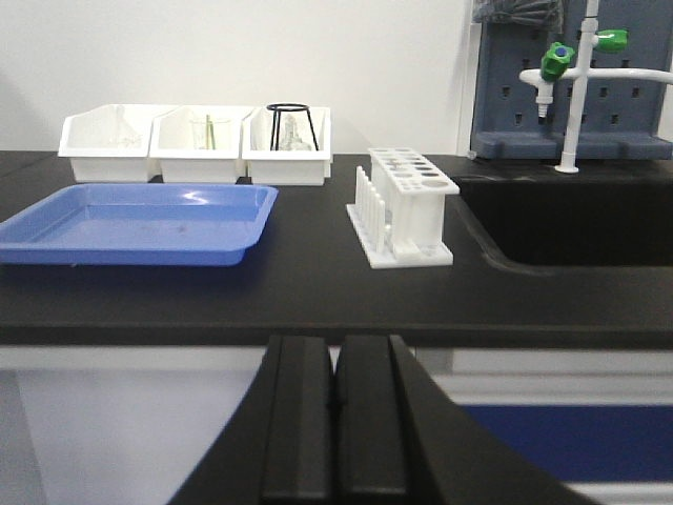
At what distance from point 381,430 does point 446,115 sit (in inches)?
44.94

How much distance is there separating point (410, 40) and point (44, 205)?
2.545 feet

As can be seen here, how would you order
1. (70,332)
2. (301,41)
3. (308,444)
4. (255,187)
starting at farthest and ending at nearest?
1. (301,41)
2. (255,187)
3. (70,332)
4. (308,444)

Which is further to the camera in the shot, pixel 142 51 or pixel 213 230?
pixel 142 51

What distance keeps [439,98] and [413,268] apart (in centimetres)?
64.9

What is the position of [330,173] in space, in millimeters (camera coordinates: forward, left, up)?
(1017, 7, 132)

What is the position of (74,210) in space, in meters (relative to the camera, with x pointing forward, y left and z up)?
(0.788, 0.390, 0.045)

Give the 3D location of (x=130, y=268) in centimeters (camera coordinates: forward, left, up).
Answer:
(61.0, 23.7, -3.3)

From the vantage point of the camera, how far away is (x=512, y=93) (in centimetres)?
111.3

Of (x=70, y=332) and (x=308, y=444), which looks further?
(x=70, y=332)

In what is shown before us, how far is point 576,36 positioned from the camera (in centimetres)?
106.7

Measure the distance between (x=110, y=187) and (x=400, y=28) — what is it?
0.67 m

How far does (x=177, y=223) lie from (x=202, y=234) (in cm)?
6.5

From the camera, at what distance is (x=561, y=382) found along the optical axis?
0.54 m

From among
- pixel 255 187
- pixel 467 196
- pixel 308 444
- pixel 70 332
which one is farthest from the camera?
pixel 467 196

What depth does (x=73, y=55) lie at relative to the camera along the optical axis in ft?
3.74

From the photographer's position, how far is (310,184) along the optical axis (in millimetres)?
944

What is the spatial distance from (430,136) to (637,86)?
43.8 centimetres

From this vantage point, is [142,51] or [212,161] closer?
[212,161]

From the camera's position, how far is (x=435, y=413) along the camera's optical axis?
0.291 ft

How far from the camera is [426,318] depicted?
0.51 meters

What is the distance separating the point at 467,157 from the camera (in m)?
1.15

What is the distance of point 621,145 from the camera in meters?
1.07
